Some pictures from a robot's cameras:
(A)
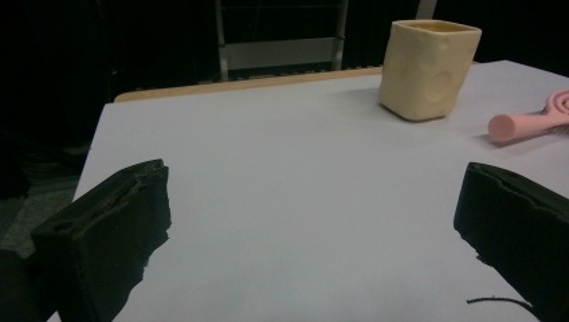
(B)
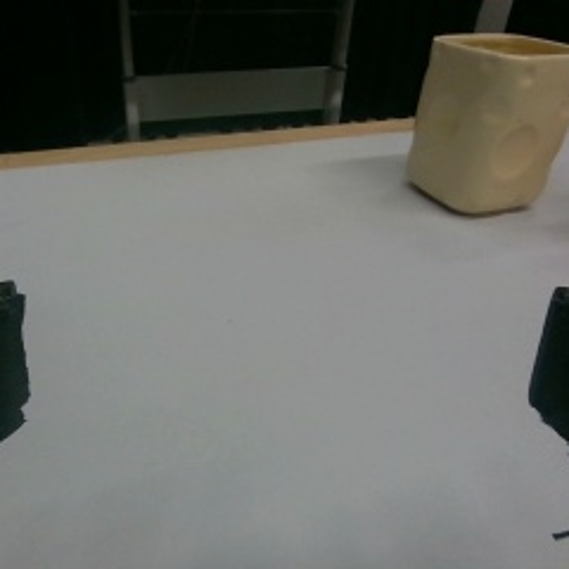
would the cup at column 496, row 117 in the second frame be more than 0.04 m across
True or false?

true

